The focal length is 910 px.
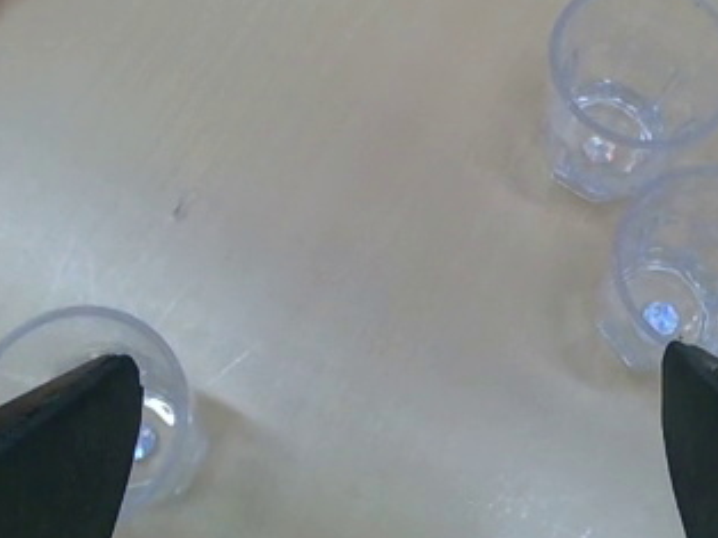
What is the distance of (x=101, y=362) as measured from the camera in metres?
0.140

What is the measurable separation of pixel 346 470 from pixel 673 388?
0.199 m

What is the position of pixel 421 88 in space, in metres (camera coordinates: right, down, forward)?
(0.026, -0.074, 0.367)

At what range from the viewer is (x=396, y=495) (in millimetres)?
321

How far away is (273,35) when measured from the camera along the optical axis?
1.232ft

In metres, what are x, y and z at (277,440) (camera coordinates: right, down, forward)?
(-0.029, 0.061, 0.328)

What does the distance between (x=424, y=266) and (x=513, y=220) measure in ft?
0.130

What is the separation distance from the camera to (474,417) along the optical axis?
32.8 cm

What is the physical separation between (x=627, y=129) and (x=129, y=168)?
19.7cm

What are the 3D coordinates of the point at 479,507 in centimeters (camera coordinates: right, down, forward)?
(4.3, 8.4, 31.9)

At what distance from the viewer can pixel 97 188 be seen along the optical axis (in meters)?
0.358

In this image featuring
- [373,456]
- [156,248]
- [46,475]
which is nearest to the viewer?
[46,475]

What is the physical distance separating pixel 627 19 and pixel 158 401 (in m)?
0.242

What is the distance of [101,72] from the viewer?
0.372 m

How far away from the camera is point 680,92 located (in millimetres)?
358

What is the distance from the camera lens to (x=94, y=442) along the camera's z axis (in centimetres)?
13.3

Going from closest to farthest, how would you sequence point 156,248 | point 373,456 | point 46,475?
point 46,475 < point 373,456 < point 156,248

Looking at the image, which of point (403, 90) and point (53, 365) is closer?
point (53, 365)

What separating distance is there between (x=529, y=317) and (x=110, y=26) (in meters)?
0.208

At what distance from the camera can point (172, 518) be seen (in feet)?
1.055

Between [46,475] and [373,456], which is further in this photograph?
[373,456]

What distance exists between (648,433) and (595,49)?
15.6 centimetres

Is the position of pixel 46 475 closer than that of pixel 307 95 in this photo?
Yes
